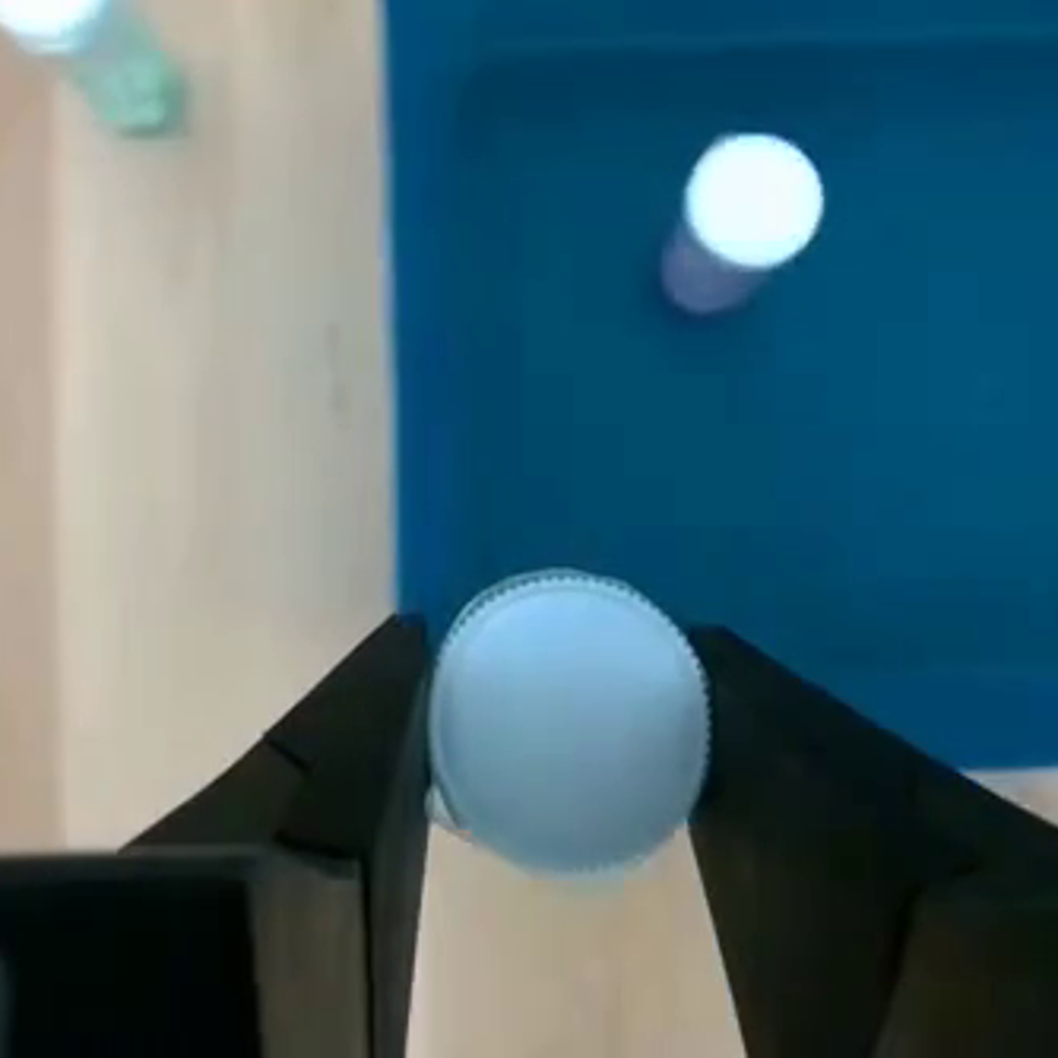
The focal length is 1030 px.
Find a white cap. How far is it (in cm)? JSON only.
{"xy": [758, 188], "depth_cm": 20.2}
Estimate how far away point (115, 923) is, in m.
0.035
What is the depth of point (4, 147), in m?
0.265
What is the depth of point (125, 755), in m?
0.257
